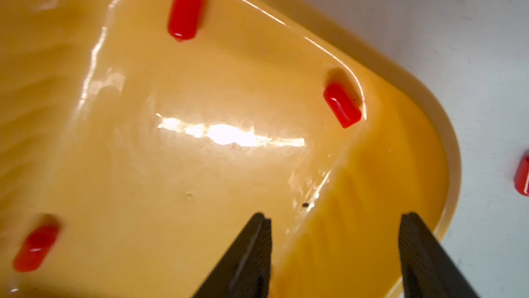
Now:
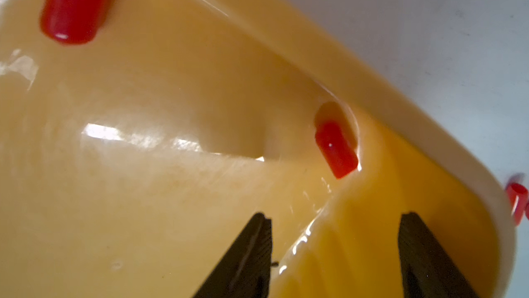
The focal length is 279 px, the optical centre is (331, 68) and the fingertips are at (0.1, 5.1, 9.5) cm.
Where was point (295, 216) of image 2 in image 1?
[316, 161]
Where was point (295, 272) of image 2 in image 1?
[321, 209]
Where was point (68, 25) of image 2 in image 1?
[181, 28]
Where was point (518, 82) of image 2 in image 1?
[523, 61]
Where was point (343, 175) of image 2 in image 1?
[349, 125]
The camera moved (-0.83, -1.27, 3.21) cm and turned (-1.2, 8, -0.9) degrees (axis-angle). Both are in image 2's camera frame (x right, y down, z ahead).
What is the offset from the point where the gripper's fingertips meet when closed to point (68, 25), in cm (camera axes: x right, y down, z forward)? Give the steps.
Same point in image 1: (181, 28)
Lens distortion: small
Without the rotation = (181, 28) rotated by (1.2, -8, 0.9) degrees = (126, 15)
Disparity in x = 126 - 68 = 58 px
Pixels from centre = 126 - 331 = -205 px
Depth = (focal length * move right - pixels from centre * move ahead) / disparity = (279 * (-0.83) - (-205) * 3.21) / 58 = (-231.57 - (-658.05)) / 58 = 426.48 / 58 = 7.4 cm
Right of the camera = (x - centre x) * depth / focal length = (68 - 331) * 7.4 / 279 = -7.0 cm
Down from the camera = (y - centre y) * depth / focal length = (25 - 68) * 7.4 / 279 = -1.1 cm
Offset = (right, down, depth) - fingertips = (-7.0, -1.1, 7.4) - (0.1, 5.1, 9.5) = (-7.1, -6.2, -2.1) cm
Between the fingers? no
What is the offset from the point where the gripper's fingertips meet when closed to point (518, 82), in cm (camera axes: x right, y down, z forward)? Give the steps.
Same point in image 1: (523, 61)
Lens distortion: small
Without the rotation = (523, 61) rotated by (1.2, -8, 0.9) degrees = (471, 58)
Disparity in x = 471 - 518 = -47 px
Pixels from centre = 471 - 331 = 140 px
Depth = (focal length * move right - pixels from centre * move ahead) / disparity = (279 * (-0.83) - 140 * 3.21) / (-47) = (-231.57 - 449.4) / (-47) = -680.97 / (-47) = 14.5 cm
Right of the camera = (x - centre x) * depth / focal length = (518 - 331) * 14.5 / 279 = 9.7 cm
Down from the camera = (y - centre y) * depth / focal length = (82 - 68) * 14.5 / 279 = 0.7 cm
Offset = (right, down, depth) - fingertips = (9.7, 0.7, 14.5) - (0.1, 5.1, 9.5) = (9.6, -4.4, 5.0) cm
Between the fingers? no
